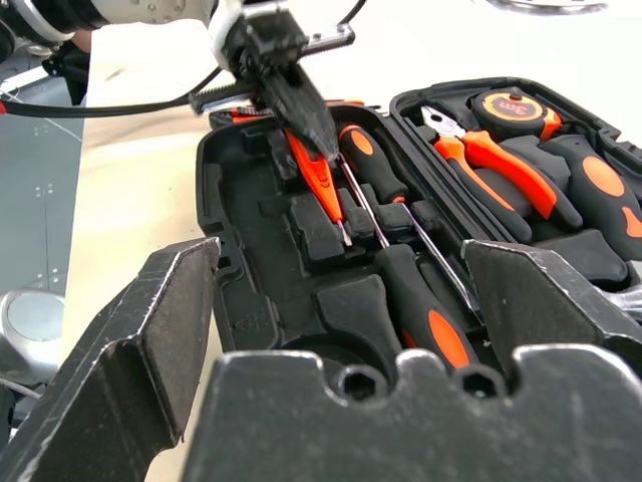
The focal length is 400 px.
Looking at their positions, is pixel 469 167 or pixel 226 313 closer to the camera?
pixel 226 313

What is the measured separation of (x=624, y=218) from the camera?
8.76 inches

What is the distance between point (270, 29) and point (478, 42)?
0.35 meters

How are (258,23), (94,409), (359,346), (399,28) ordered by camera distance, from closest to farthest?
1. (94,409)
2. (359,346)
3. (258,23)
4. (399,28)

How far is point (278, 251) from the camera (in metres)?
0.24

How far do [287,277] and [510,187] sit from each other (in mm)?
155

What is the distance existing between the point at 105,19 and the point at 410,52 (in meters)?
0.32

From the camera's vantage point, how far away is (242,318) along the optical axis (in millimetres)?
186

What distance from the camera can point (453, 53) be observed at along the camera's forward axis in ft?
1.52

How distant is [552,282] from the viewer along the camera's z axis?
0.07 meters

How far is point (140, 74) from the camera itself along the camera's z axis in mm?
436

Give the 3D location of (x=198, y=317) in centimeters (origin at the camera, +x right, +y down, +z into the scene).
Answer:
(-2.5, 1.6, 8.2)

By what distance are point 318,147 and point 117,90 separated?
0.28 meters

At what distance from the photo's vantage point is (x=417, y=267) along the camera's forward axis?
219 millimetres

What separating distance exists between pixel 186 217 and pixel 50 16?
0.612 ft

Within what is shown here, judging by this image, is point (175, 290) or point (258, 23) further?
point (258, 23)

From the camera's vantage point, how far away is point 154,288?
0.218 feet

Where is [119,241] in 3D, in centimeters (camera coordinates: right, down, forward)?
(-13.0, 0.1, 25.9)

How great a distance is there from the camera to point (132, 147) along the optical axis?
1.102 feet

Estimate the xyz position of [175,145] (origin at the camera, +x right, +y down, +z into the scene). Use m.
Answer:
(-0.120, -0.081, 0.335)

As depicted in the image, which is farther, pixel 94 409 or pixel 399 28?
pixel 399 28

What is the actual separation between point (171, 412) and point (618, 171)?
299 millimetres

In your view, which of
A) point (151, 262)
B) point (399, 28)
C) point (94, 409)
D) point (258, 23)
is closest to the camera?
point (94, 409)
